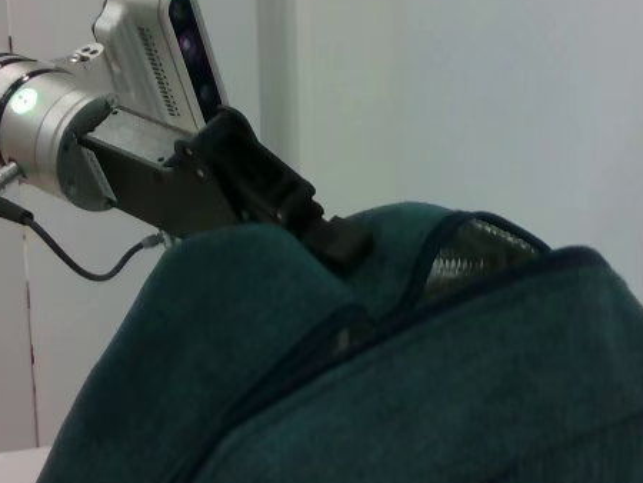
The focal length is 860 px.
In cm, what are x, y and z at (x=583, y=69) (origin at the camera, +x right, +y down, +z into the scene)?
(18.9, -12.4, 62.1)

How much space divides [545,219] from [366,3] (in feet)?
1.172

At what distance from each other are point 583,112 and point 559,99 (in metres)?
0.029

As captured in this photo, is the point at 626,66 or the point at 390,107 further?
the point at 390,107

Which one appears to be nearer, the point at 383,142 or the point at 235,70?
the point at 383,142

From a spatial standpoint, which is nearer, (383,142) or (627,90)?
(627,90)

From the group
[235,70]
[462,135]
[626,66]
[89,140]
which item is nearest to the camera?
[89,140]

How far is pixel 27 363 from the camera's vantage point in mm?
1433

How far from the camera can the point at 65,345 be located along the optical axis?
4.682ft

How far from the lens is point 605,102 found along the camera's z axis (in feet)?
1.986

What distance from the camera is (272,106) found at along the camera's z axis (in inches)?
47.34

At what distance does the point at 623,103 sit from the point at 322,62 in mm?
501

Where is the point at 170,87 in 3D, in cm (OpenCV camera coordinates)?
(-6.8, -6.9, 39.0)

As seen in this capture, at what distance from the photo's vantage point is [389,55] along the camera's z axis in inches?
34.55

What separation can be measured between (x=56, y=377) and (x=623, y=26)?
113.0 centimetres

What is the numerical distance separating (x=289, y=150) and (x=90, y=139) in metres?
0.842

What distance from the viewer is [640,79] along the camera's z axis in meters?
0.574

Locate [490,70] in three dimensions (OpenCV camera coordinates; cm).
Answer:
(14.1, -14.3, 72.0)

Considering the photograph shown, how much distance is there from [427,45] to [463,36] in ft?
0.194

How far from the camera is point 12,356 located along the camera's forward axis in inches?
56.15

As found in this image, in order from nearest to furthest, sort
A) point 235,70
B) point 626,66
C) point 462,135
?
point 626,66 < point 462,135 < point 235,70

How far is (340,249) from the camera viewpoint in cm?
25.1

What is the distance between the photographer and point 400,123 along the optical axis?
869 mm
